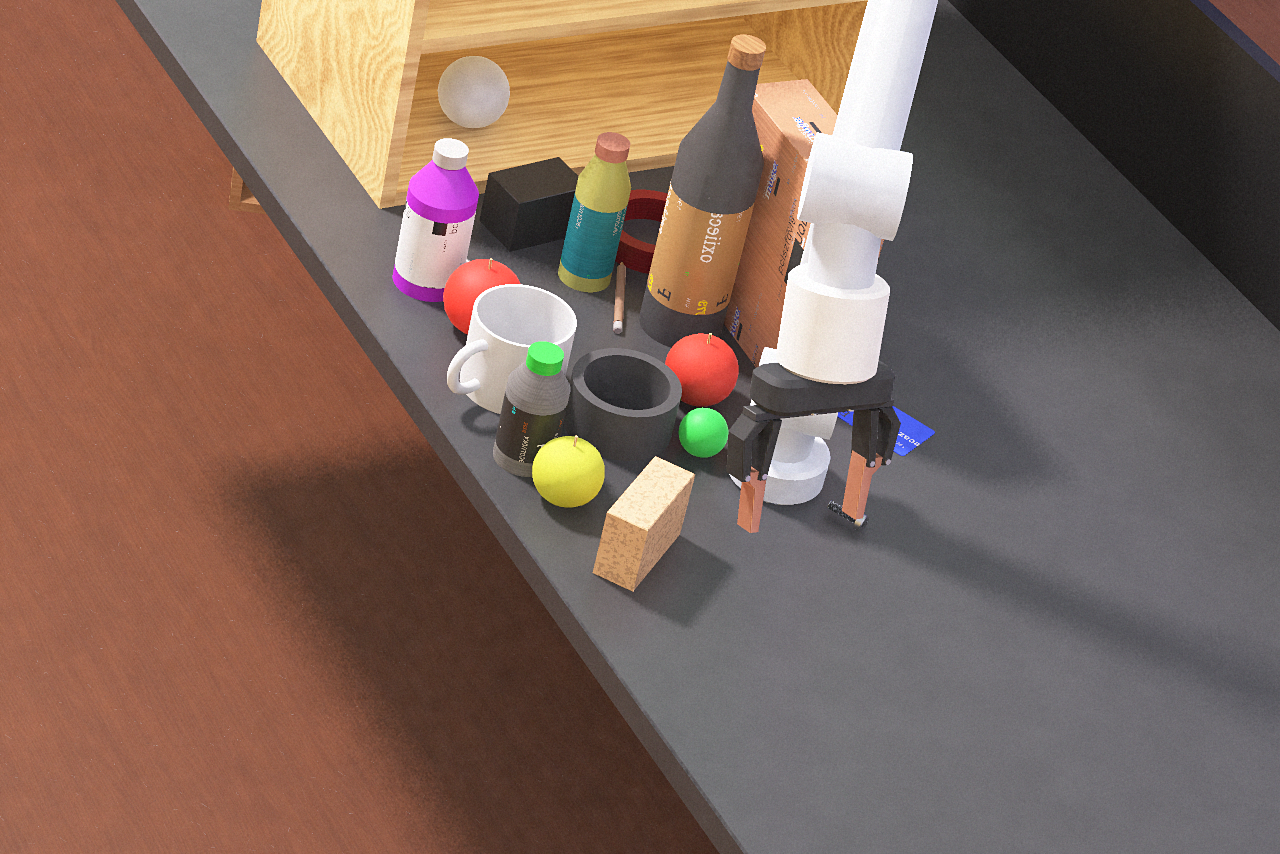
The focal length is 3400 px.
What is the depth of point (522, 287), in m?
2.951
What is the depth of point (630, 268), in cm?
313.6
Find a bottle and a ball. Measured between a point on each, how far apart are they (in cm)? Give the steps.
Bottle: pixel (436, 223), depth ≈ 298.5 cm
Ball: pixel (703, 432), depth ≈ 290.5 cm
Gap across the image ≈ 29.6 cm
Depth gap = 298.5 − 290.5 = 8.0 cm
Total distance = √(gap across the image² + depth gap²) = √(29.6² + 8.0²) = 30.7 cm
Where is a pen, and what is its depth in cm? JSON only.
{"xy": [619, 299], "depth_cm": 308.0}
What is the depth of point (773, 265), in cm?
299.7
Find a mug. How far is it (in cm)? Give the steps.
Location: (507, 339)
Edge pixels: (491, 410), (539, 289)
Apparent size = √((539 − 491)² + (410 − 289)²) = 130 px
Actual size ≈ 11.7 cm
Depth = focal length × actual size ÷ apparent size = 3400 × 11.7 ÷ 130 = 306.0 cm
